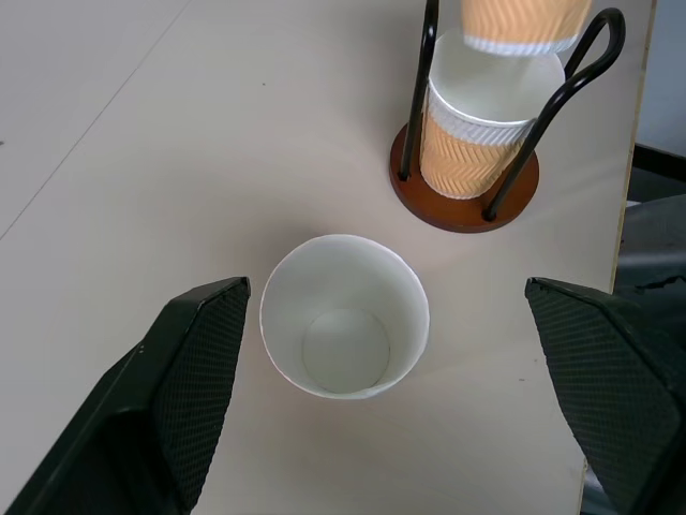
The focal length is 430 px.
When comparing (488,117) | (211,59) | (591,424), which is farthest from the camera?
(211,59)

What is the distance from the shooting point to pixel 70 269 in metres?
0.280

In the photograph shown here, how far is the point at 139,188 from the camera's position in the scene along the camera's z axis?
30.5 centimetres

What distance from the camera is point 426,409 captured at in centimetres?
24.7

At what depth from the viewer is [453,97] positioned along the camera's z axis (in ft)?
0.730

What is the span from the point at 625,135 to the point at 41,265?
43.0 centimetres

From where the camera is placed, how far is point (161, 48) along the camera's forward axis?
1.184 feet

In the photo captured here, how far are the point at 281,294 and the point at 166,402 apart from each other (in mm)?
142

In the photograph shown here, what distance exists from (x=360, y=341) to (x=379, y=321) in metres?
0.017

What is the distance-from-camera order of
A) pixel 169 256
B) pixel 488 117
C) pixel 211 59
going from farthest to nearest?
pixel 211 59 → pixel 169 256 → pixel 488 117

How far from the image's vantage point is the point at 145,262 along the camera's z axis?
0.282m

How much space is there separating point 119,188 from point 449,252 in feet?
0.788

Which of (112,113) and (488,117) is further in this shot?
(112,113)

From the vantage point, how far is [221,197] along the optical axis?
0.990 feet

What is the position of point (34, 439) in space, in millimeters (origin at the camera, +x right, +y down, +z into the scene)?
(-177, 104, 240)

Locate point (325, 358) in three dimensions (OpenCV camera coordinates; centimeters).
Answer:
(-1.0, 6.0, 25.2)

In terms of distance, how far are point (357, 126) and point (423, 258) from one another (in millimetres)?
119

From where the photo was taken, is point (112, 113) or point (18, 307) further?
point (112, 113)

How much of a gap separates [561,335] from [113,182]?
0.314m

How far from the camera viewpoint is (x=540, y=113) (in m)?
0.208

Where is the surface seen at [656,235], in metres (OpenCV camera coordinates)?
(0.352, -0.026, 0.468)

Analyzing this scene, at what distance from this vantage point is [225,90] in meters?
0.341
